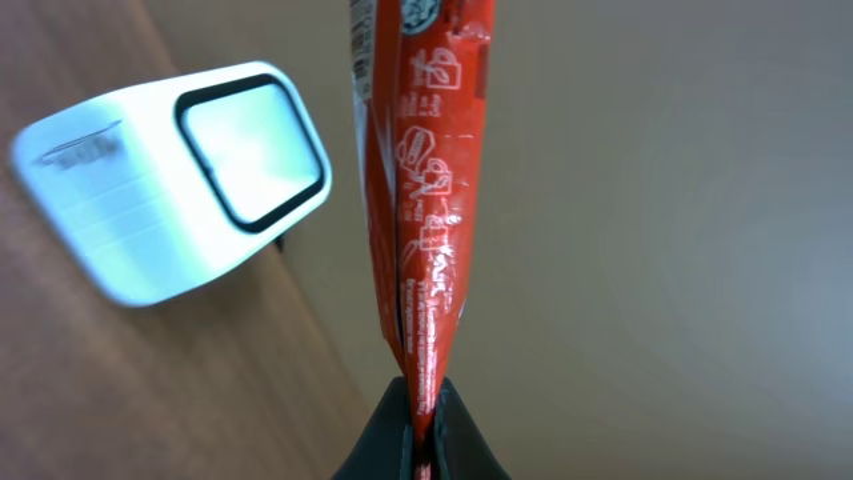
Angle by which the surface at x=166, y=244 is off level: 84°
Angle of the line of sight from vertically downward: 80°
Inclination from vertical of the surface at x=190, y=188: 63°
